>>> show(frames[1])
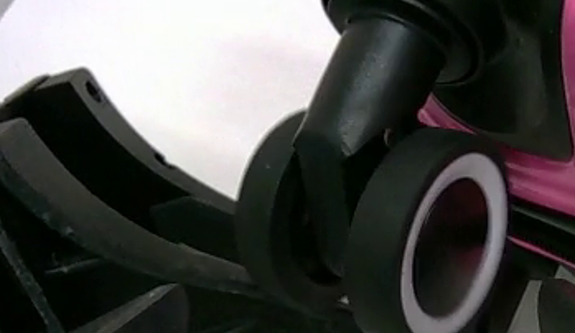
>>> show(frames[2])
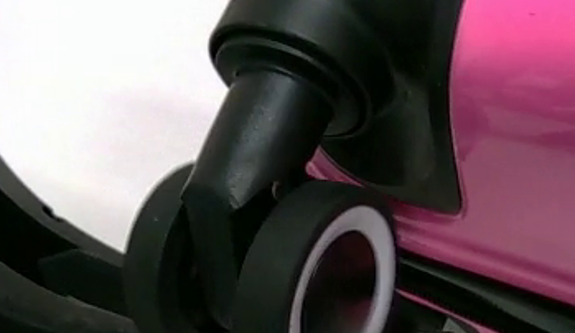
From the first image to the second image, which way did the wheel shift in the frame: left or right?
left
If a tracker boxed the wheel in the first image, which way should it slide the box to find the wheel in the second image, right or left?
left
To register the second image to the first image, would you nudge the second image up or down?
up
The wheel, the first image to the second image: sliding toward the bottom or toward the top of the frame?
toward the bottom
